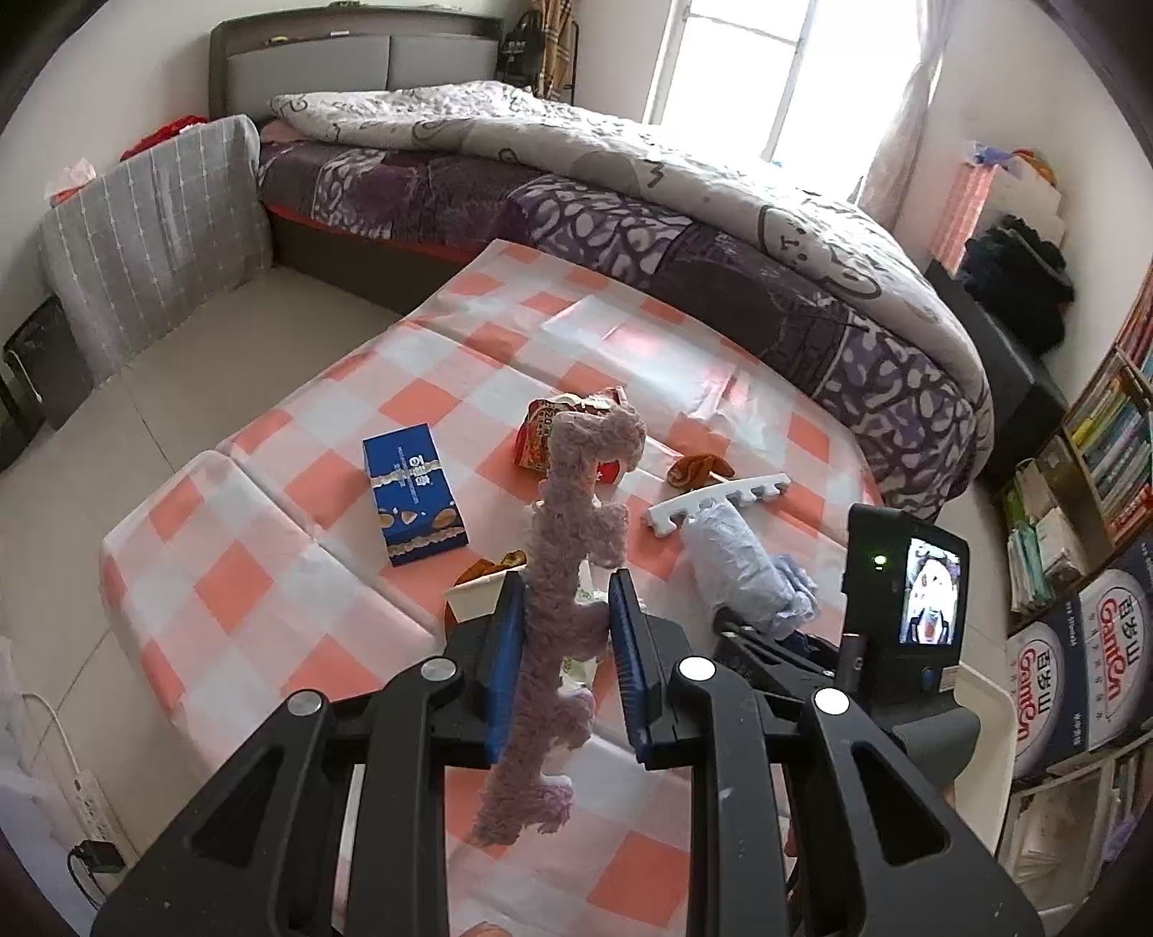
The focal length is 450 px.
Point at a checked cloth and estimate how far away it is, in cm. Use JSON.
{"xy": [289, 577], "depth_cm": 26.4}
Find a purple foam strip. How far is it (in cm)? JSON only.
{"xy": [570, 577], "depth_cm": 11.4}
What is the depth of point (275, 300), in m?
0.92
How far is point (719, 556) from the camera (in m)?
0.28
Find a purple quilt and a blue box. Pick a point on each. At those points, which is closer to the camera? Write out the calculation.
Purple quilt: pixel (721, 238), depth ≈ 55.2 cm
Blue box: pixel (415, 494), depth ≈ 30.2 cm
Depths: 30.2 < 55.2
Closer to the camera: blue box
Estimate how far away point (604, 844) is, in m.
0.19
